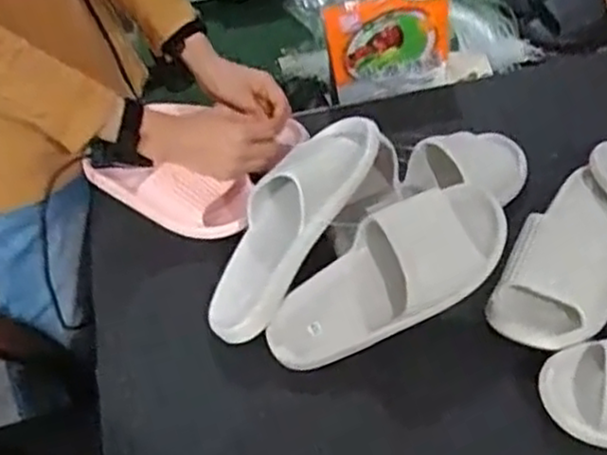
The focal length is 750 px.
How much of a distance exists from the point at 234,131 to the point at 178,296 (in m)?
0.205

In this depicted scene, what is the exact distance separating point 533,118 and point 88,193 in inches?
26.16

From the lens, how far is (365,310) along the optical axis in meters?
0.732

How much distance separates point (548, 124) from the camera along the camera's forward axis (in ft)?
3.758

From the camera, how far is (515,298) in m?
0.745

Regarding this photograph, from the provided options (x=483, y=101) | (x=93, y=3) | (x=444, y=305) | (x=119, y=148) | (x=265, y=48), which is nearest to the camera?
(x=444, y=305)

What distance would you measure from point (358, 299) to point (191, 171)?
0.894 ft

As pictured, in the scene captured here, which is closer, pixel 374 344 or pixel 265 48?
pixel 374 344

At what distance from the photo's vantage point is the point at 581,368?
69.5 centimetres

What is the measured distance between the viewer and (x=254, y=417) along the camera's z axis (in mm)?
725

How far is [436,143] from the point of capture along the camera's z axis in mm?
891

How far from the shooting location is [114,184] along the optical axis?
0.932 metres

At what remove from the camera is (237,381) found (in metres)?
0.747

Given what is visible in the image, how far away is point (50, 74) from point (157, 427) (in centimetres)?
38.3

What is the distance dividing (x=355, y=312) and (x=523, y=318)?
16.8 cm

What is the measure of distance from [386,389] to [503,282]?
16.9 centimetres

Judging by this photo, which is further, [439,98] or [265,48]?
[265,48]

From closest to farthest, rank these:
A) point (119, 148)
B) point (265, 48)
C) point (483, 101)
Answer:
1. point (119, 148)
2. point (483, 101)
3. point (265, 48)

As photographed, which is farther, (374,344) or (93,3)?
(93,3)

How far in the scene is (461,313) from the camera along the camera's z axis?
29.09 inches

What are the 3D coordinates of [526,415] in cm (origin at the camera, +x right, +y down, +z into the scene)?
(20.6, 17.3, 67.0)

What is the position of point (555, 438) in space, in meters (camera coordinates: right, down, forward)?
(0.228, 0.191, 0.656)

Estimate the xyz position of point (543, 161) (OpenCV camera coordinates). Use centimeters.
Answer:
(37.2, -10.3, 114.2)
